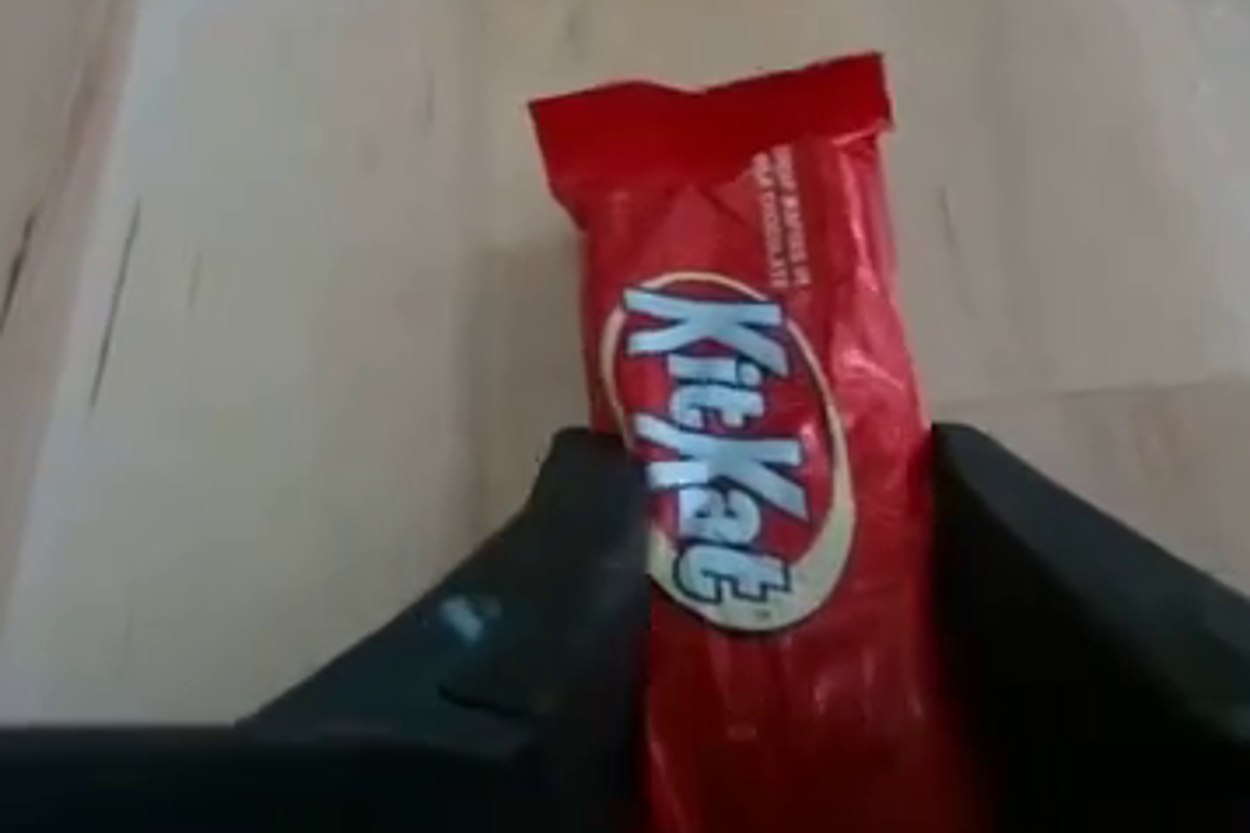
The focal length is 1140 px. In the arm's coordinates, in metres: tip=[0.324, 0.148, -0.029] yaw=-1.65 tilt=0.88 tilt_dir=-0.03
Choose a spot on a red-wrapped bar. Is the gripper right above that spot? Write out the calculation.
Red-wrapped bar: at (744, 467)
Spot straight below the gripper: (811, 493)
Gap right in the image ~ -0.006 m
Gap up in the image ~ -0.008 m, ignoring height (the point only appears above the landing spot because of the viewpoint)
Image right, in the arm's axes = (cos(yaw), sin(yaw)) = (cos(-1.65), sin(-1.65)) = (-0.079, -0.997)
Image up, in the arm's axes = (-sin(yaw), cos(yaw)) = (0.997, -0.079)
Move = gap right * image right + gap up * image up = -0.006 * (-0.079, -0.997) + (-0.008) * (0.997, -0.079) = (-0.008, 0.007) m
Goal = tip + move = (0.324, 0.148) + (-0.008, 0.007) = (0.316, 0.155) m
Distance to move = sqrt((-0.008)**2 + 0.007**2) = 0.011 m
Lined up (within 0.02 m)? 0.011 < 0.02, so yes
